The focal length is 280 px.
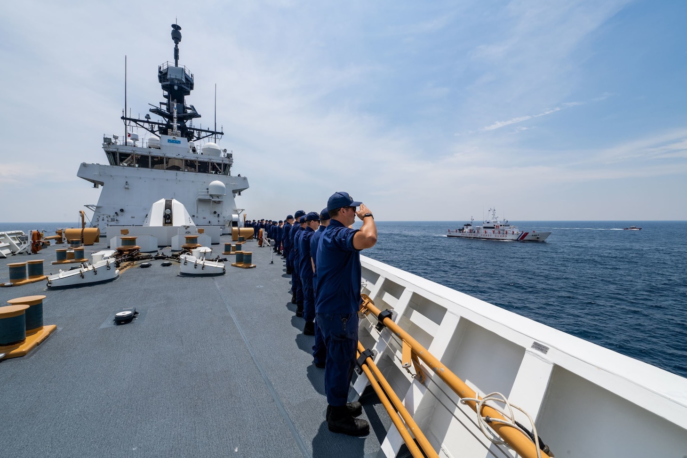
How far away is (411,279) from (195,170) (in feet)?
68.6

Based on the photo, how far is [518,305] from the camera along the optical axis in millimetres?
15711

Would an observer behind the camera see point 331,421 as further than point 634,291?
No

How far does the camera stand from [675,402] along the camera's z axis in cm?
108

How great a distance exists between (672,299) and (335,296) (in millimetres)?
25887

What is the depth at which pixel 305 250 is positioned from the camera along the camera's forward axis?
4.34 m

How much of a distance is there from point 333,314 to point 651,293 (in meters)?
26.6

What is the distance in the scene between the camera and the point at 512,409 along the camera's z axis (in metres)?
1.59

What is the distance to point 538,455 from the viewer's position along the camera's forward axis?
114cm

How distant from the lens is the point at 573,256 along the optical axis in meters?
36.2

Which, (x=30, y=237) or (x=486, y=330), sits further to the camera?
(x=30, y=237)

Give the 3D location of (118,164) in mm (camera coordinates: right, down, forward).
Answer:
(-14225, -4111, 17812)

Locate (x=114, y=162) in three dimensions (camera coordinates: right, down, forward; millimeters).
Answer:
(-14702, -4252, 18031)

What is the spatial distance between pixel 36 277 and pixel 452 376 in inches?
370

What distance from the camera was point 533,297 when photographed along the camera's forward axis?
17.6 metres

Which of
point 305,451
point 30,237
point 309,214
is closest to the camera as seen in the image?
point 305,451

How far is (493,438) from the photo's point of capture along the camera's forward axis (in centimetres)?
139

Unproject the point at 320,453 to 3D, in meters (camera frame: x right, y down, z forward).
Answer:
(-0.17, 1.60, 2.00)

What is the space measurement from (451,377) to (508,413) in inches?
12.5

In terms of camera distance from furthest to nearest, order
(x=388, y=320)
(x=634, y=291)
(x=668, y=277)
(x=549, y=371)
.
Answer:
(x=668, y=277), (x=634, y=291), (x=388, y=320), (x=549, y=371)

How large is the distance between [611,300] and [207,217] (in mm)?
25934

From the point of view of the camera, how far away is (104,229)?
16219 millimetres

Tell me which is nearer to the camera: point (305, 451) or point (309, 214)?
point (305, 451)
